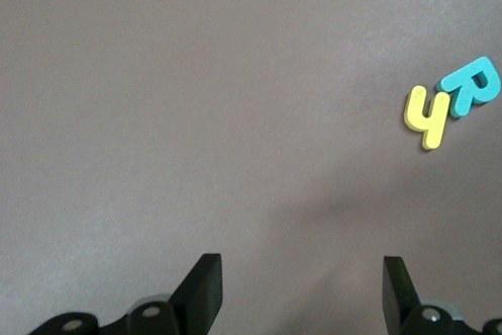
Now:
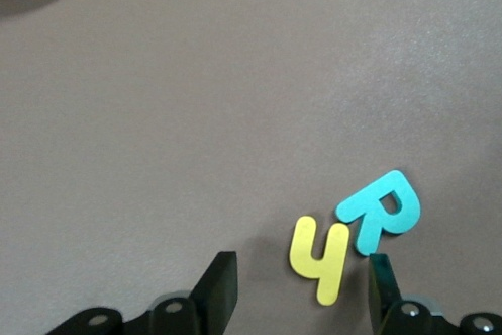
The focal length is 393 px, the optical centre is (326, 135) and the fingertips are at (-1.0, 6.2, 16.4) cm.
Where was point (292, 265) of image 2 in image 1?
[408, 119]
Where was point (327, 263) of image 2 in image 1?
[434, 119]
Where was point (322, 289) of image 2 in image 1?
[430, 138]
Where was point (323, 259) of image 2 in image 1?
[431, 117]
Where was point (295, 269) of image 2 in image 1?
[410, 122]
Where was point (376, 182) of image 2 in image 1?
[469, 65]
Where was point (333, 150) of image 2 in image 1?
[437, 41]
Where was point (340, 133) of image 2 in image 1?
[442, 28]
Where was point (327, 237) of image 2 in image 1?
[434, 101]
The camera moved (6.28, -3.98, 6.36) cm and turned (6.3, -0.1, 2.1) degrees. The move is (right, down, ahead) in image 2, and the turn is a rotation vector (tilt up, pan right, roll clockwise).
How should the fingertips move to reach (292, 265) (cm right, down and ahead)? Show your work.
Same point in image 1: (408, 119)
Lens distortion: small
Corrected for the turn = (408, 119) rotated by (-6.3, 0.1, -2.1) degrees = (409, 159)
Parallax in x = 409 - 292 = 117 px
Pixels from centre = 409 - 326 = 83 px
Depth = (focal length * move right - pixels from centre * move ahead) / parallax = (393 * 6.28 - 83 * 6.36) / 117 = (2468.04 - 527.88) / 117 = 1940.16 / 117 = 16.6 cm
Right of the camera = (x - centre x) * depth / focal length = (292 - 326) * 16.6 / 393 = -1.4 cm
Down from the camera = (y - centre y) * depth / focal length = (265 - 135) * 16.6 / 393 = 5.5 cm
Offset = (right, down, depth) - fingertips = (-1.4, 5.5, 16.6) - (-1.0, 6.2, 16.4) = (-0.4, -0.7, 0.2) cm
Between the fingers? yes
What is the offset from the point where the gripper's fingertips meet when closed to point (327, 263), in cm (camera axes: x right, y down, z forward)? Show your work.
Same point in image 1: (434, 119)
Lens distortion: small
Corrected for the turn = (434, 119) rotated by (-6.3, 0.1, -2.1) degrees = (435, 158)
Parallax in x = 435 - 327 = 108 px
Pixels from centre = 435 - 326 = 109 px
Depth = (focal length * move right - pixels from centre * move ahead) / parallax = (393 * 6.28 - 109 * 6.36) / 108 = (2468.04 - 693.24) / 108 = 1774.8 / 108 = 16.4 cm
Right of the camera = (x - centre x) * depth / focal length = (327 - 326) * 16.4 / 393 = 0.0 cm
Down from the camera = (y - centre y) * depth / focal length = (263 - 135) * 16.4 / 393 = 5.3 cm
Offset = (right, down, depth) - fingertips = (0.0, 5.3, 16.4) - (-1.0, 6.2, 16.4) = (1.0, -0.9, 0.0) cm
Between the fingers? yes
